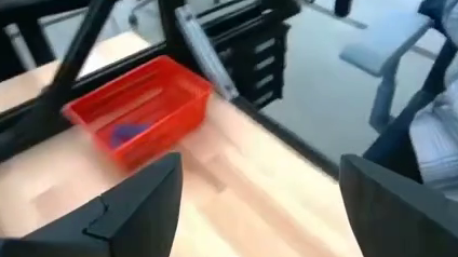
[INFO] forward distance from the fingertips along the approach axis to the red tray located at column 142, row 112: 373 mm.
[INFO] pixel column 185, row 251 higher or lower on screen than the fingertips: Lower.
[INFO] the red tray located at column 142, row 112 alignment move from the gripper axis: Left: 138 mm / down: 126 mm.
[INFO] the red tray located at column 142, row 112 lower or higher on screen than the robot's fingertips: Higher.
